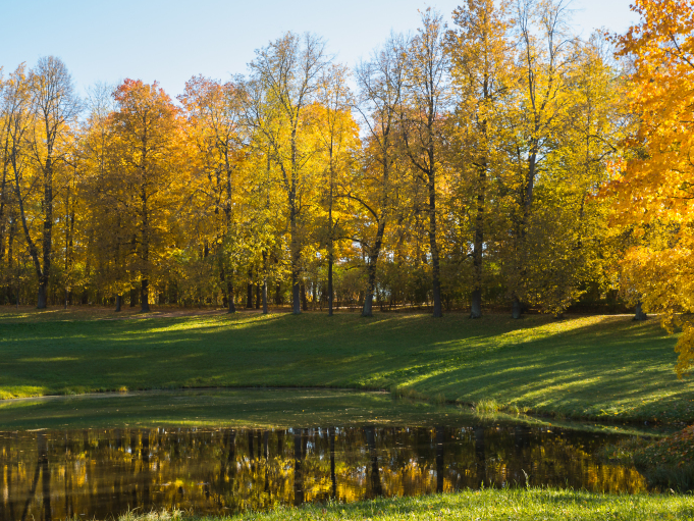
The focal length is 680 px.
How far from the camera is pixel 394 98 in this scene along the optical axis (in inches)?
1529

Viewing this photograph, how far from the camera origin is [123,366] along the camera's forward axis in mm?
28917

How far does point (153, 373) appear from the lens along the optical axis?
2807 centimetres

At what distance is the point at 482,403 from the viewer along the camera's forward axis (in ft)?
66.6

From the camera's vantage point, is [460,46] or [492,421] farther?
[460,46]

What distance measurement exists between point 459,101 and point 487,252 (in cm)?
832

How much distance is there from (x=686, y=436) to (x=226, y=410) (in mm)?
12752

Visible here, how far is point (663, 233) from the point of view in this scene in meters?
27.4

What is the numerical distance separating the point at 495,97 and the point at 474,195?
549 centimetres

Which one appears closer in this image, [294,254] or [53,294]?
[294,254]

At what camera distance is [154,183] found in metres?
42.3

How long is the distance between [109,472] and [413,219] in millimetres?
26183

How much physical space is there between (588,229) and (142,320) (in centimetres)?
2534

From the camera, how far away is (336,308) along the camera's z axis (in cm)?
4702

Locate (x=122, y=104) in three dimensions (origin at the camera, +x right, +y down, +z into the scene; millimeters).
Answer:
(-14614, -10173, 43990)

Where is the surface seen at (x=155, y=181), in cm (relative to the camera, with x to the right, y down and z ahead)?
(-1198, -492, 4228)

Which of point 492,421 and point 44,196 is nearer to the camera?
point 492,421

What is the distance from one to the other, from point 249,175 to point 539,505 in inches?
1430

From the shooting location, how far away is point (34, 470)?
12965 mm

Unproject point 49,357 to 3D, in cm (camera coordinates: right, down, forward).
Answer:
(-1286, 417, 2939)

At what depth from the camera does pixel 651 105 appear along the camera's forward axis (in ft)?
43.3

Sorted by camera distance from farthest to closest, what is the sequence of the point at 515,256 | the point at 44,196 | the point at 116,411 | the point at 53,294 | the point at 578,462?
the point at 53,294 → the point at 44,196 → the point at 515,256 → the point at 116,411 → the point at 578,462

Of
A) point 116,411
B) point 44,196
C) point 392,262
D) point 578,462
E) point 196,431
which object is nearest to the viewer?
point 578,462
